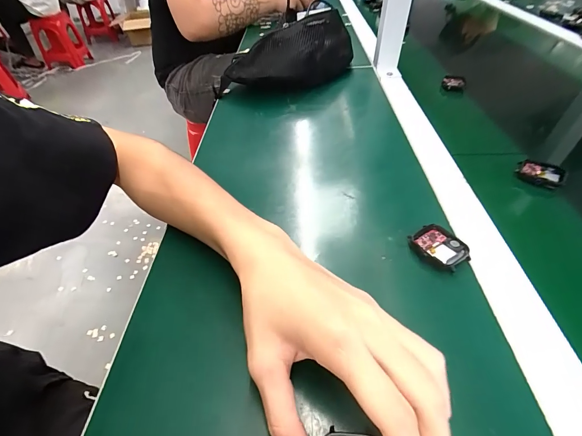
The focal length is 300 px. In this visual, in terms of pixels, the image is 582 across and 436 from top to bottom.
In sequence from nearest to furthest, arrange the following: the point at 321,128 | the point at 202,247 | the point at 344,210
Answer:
the point at 202,247, the point at 321,128, the point at 344,210

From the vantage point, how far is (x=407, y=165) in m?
0.53

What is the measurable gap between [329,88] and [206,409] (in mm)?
523

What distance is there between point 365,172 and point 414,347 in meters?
0.40

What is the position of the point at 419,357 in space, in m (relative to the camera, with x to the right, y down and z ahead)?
(0.072, 0.079, 0.174)

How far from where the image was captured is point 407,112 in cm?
60.8

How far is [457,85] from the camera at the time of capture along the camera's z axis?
52.6cm

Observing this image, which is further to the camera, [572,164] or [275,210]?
[572,164]

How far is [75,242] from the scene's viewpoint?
1.27 m

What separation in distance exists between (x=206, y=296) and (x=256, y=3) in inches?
35.57

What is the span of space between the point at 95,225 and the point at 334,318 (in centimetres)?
148.4

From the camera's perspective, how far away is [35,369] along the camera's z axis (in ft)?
1.17

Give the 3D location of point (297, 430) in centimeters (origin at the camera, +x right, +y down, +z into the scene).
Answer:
(0.4, 12.2, 17.5)

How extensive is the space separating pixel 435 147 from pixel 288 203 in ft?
1.43

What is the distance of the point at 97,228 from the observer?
4.397ft

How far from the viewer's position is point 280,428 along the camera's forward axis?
0.17m

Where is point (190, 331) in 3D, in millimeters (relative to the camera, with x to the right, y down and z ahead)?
(-80, 91, 238)

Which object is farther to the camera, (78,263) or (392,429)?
(78,263)

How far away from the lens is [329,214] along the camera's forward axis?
0.59 metres

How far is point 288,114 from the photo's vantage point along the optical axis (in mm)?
489

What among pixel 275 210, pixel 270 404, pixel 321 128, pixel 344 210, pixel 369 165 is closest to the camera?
pixel 270 404

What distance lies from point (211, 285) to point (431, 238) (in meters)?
0.21

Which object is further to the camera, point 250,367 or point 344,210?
point 344,210
